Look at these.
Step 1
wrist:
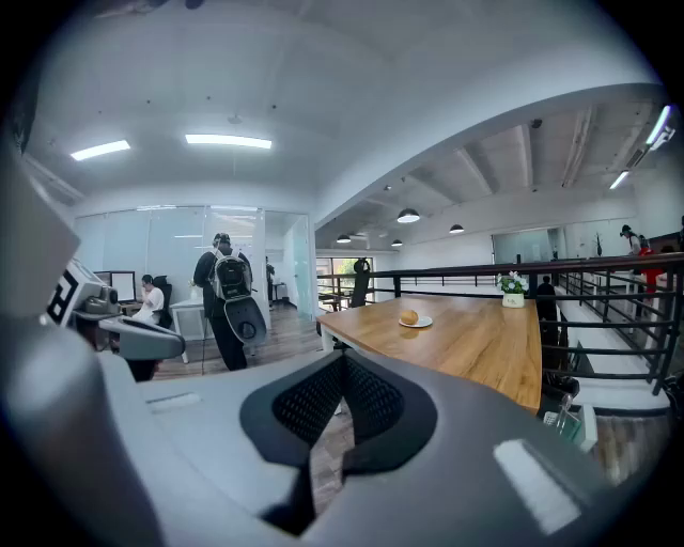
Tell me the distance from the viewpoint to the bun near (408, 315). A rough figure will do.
About 67 cm
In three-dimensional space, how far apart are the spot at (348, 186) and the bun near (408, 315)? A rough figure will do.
About 229 cm
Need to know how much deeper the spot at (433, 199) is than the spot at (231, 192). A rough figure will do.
About 185 cm
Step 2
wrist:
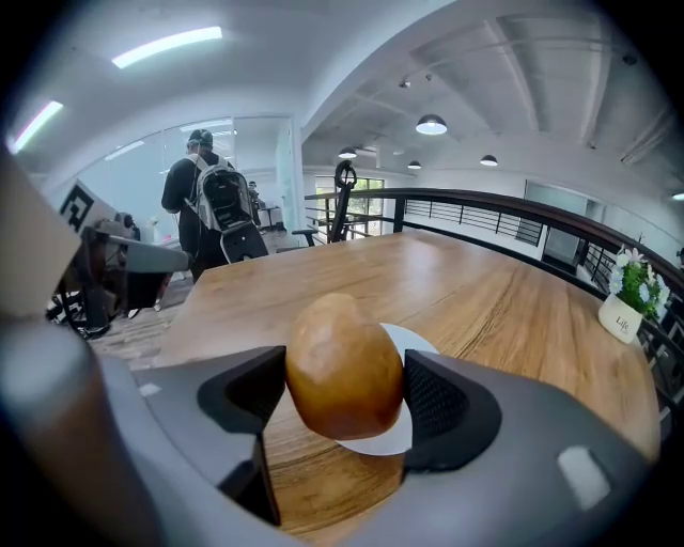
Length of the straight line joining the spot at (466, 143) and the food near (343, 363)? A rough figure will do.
About 577 cm
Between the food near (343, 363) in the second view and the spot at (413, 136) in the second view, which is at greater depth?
The spot at (413, 136) in the second view
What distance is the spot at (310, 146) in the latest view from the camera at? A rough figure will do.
About 376 cm
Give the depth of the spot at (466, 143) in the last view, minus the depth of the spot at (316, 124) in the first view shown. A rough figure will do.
103 cm
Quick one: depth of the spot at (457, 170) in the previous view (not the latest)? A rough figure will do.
About 301 cm
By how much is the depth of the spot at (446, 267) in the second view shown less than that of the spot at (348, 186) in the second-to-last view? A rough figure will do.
196 cm
